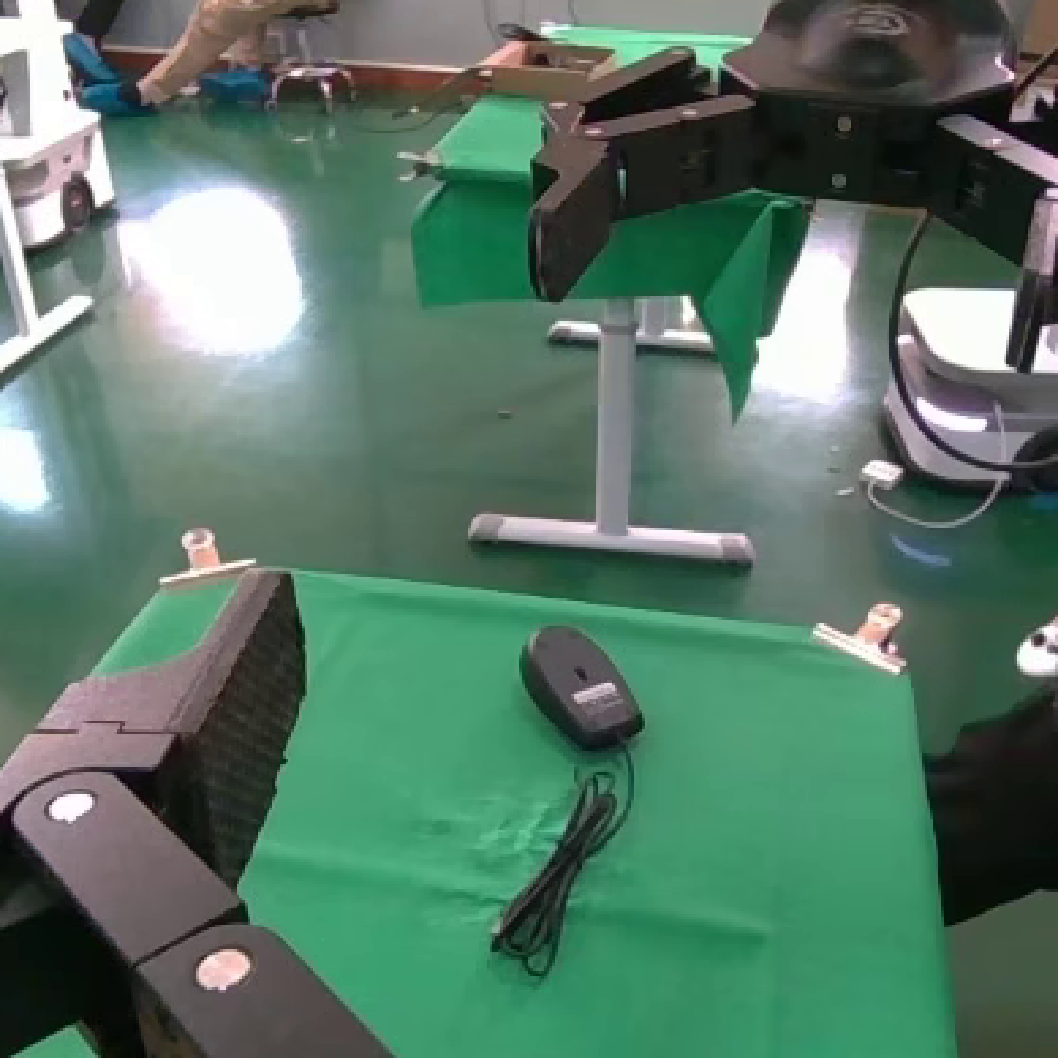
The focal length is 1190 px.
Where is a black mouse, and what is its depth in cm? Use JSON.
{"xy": [583, 684], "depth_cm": 83.1}
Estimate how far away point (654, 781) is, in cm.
78.8
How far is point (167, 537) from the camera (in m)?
2.062
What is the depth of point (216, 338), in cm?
274.2
